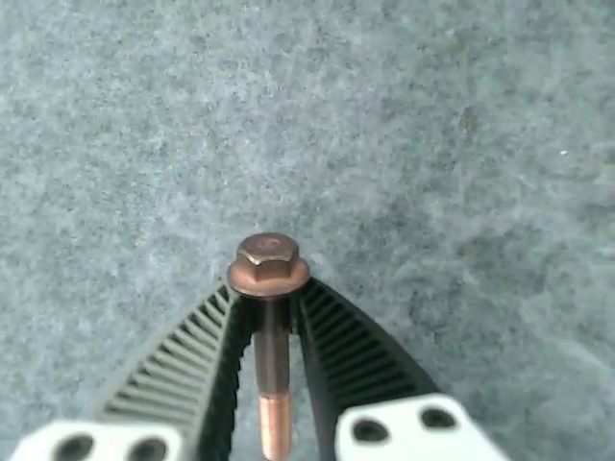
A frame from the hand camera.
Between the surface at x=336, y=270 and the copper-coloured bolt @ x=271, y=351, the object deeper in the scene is the surface at x=336, y=270.
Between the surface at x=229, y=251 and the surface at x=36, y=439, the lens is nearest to the surface at x=36, y=439.
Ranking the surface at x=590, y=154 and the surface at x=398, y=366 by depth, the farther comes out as the surface at x=590, y=154.
